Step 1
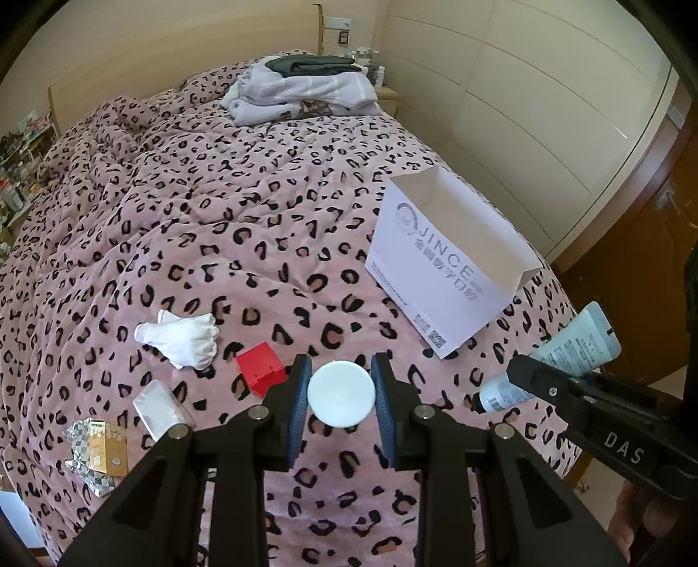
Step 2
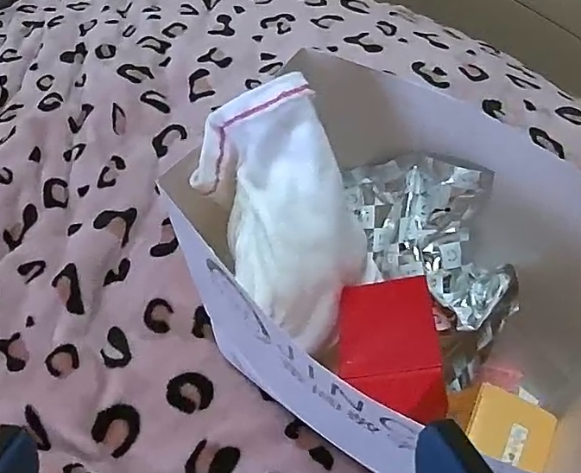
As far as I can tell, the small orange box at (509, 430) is 8.0 inches from the camera.
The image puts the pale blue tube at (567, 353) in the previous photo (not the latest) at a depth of 4.4 inches.
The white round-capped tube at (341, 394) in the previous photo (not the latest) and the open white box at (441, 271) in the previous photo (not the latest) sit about 9.0 inches from each other.
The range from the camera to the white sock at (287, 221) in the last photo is 8.0 inches.
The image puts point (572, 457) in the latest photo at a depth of 6.7 inches.
